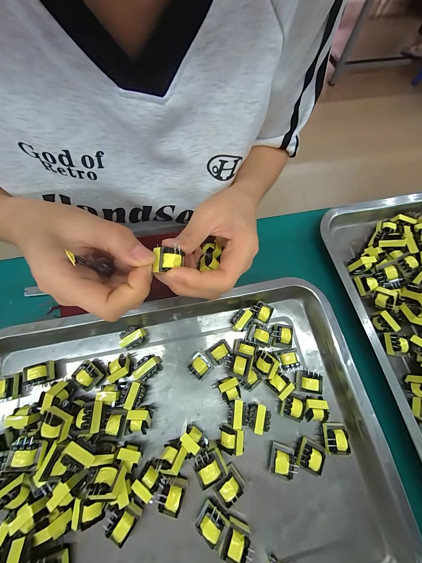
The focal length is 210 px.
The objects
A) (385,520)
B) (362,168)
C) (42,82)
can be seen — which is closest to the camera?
(42,82)

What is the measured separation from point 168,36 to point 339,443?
0.36 metres

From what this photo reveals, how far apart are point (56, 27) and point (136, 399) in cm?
28.8

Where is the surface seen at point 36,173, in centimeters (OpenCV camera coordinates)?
(-17.6, -11.0, 21.4)

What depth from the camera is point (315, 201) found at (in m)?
2.37

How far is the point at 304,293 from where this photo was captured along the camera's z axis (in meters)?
0.25

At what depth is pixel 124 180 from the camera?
0.744ft

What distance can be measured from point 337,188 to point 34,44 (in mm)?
2607

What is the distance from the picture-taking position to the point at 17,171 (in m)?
0.21

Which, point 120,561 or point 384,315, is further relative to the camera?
point 384,315

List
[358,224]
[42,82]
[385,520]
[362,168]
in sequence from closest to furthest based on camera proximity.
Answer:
[42,82] < [385,520] < [358,224] < [362,168]

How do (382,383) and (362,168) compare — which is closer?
(382,383)

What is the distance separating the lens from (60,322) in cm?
22.5

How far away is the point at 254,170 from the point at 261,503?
355mm

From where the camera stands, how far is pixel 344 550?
0.618 ft

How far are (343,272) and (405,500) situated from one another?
0.698 ft

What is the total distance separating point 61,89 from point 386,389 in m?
0.40

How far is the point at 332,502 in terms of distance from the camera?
0.645 ft

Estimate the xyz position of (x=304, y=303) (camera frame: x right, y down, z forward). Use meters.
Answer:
(0.113, 0.026, 0.255)

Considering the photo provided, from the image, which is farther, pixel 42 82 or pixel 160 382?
pixel 160 382

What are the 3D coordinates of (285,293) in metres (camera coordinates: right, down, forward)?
(0.091, 0.015, 0.256)

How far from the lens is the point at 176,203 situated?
0.27 metres

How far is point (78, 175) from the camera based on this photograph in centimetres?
21.2
